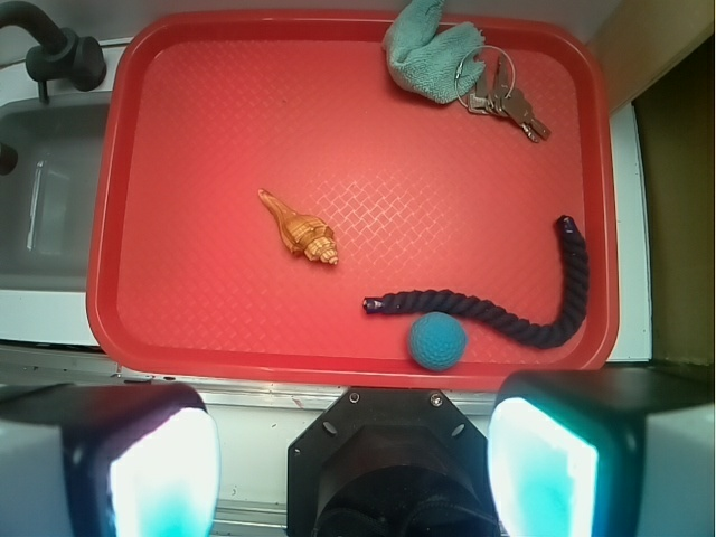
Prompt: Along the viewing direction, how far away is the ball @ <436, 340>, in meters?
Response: 0.256 meters from the camera.

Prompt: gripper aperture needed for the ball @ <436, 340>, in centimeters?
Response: The ball @ <436, 340>: about 4.2 centimeters.

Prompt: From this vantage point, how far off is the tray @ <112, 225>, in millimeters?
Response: I'd say 299 millimeters.

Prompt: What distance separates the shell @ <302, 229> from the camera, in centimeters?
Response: The depth is 27.0 centimeters.

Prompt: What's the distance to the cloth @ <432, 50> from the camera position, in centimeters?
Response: It's roughly 28.2 centimeters from the lens.

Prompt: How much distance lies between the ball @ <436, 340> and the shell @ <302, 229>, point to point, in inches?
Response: Roughly 4.9 inches in a straight line.

